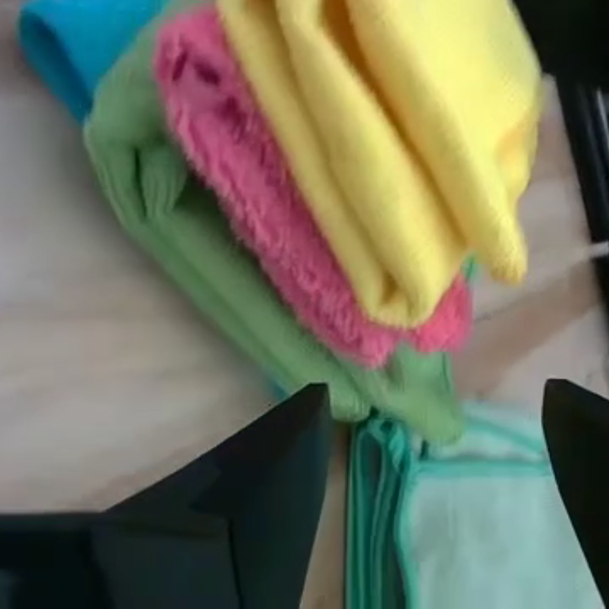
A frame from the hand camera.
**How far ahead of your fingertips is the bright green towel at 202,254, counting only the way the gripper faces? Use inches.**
around 1.8 inches

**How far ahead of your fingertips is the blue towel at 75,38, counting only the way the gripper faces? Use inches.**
around 2.0 inches

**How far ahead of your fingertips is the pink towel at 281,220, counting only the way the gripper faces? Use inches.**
around 1.3 inches

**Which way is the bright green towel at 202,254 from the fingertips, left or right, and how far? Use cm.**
5.9 centimetres left

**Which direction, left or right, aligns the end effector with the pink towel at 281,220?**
left

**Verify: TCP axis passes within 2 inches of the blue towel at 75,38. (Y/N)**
N

